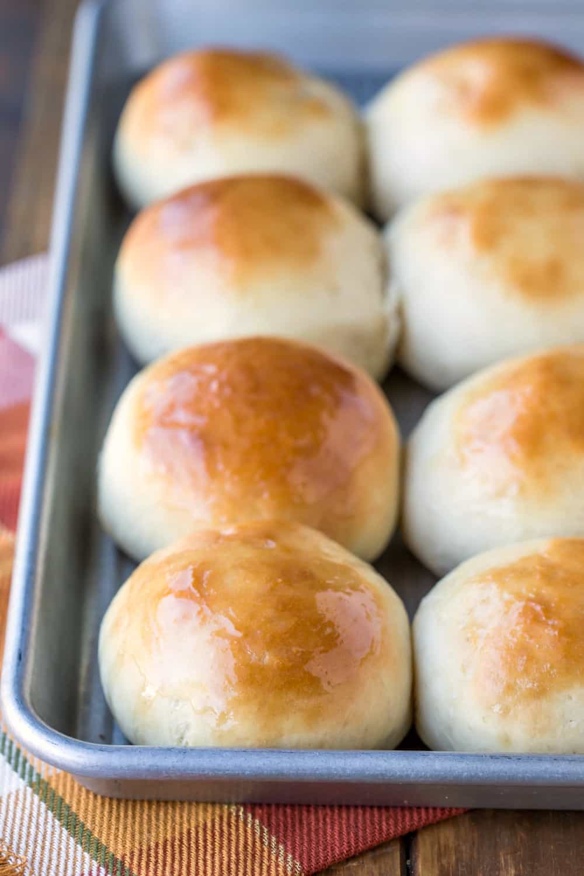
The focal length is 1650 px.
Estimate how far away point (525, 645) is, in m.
0.385
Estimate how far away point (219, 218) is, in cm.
49.5
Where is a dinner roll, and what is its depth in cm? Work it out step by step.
Pixel: (257, 645)
Edges: (101, 637), (409, 653)
Size in the image = √((409 − 101)² + (653 − 637)²) = 308 px
Physical size ≈ 7.3 cm
Distance = focal length × physical size ÷ size in the image = 1650 × 7.3 ÷ 308 = 39.1 cm
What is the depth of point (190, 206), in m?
0.505
